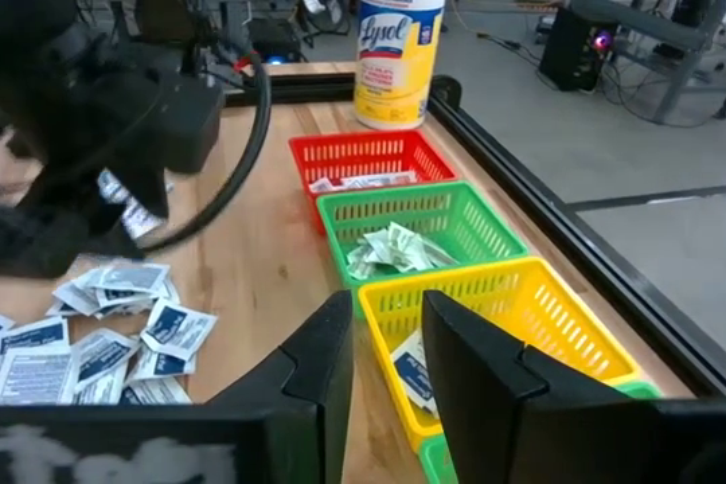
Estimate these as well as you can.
Input: For the white packet near [179, 327] to be kept by the crop, which half of the frame should be trimmed off, right or left?
A: right B: left
Output: A
Input: The white packet near [179, 327] lands on which side, right or left, if the image is flipped top-to-bottom?
A: left B: right
Output: A
